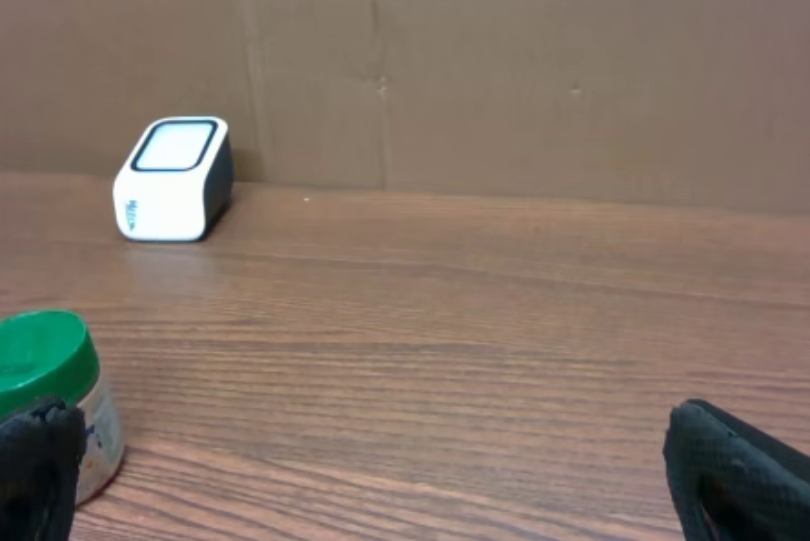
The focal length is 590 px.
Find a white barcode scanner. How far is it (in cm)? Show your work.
Position in the image: (175, 179)
Edges: (117, 179), (232, 179)
Size in the image = 232 - 117 = 115 px
Physical size ≈ 11.0 cm
Distance from the camera = focal length × physical size / size in the image = 590 × 11.0 / 115 = 56.4 cm
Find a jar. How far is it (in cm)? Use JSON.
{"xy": [24, 359], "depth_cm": 27.9}
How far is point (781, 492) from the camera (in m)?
0.068
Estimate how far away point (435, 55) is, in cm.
58.7
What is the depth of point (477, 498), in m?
0.296
